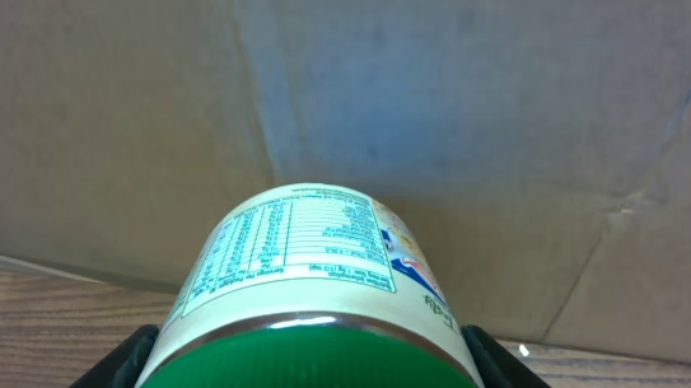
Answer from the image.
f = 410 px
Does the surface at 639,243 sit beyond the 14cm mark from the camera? Yes.
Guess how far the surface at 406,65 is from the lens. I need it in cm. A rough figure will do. Approximately 14cm.
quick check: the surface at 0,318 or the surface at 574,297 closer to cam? The surface at 574,297.
